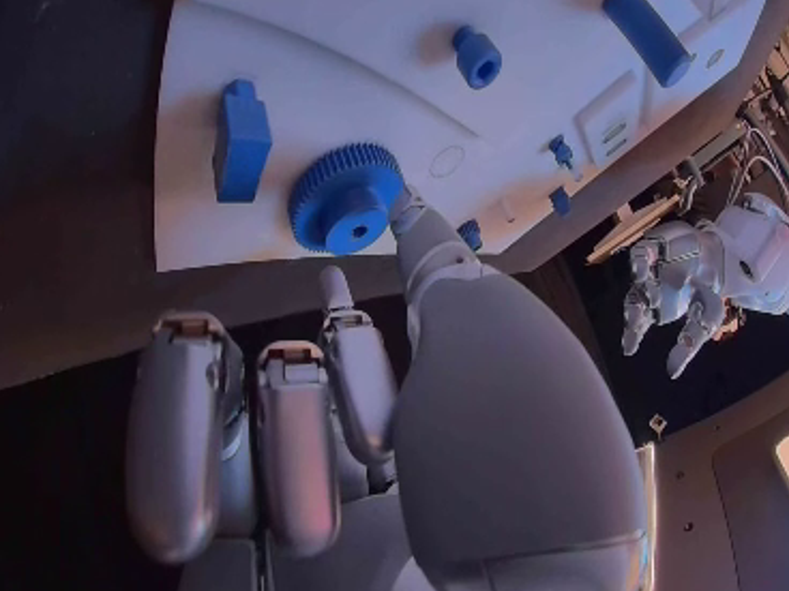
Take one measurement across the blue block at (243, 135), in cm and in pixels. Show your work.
Physical span ≈ 3.1 cm
Endpoints: (237, 201), (248, 82)
Apparent span = √((248 - 237)² + (201 - 82)²) = 120 px
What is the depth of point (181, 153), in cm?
7.6
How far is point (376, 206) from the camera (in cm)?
12.6
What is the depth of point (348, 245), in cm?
13.8
